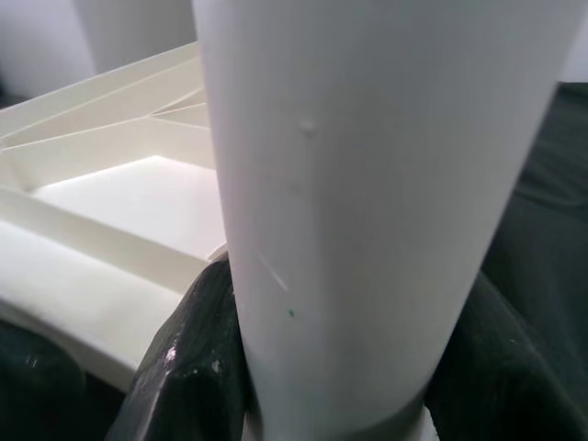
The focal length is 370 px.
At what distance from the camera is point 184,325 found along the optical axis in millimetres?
62

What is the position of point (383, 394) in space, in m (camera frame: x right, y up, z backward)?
(0.014, -0.028, -0.057)

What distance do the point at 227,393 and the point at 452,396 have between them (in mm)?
36

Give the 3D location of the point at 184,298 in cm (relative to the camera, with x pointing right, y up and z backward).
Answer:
(-2.2, -1.6, -7.2)

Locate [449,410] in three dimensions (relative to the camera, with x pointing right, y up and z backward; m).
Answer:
(0.025, -0.032, -0.060)

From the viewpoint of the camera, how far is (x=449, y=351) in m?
0.060

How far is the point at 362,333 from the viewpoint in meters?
0.052

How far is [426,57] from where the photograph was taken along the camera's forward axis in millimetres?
42

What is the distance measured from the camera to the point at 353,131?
0.046 metres

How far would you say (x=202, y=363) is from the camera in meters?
0.055

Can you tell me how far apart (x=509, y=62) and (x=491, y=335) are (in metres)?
0.040

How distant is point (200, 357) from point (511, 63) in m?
0.058

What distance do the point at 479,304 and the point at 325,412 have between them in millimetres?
31

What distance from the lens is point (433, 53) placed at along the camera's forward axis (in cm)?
4.2

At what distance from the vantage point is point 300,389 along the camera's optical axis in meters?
0.058

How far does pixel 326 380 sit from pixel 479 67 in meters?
0.047

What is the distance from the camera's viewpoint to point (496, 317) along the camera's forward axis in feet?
0.195

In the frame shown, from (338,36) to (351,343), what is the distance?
40 mm
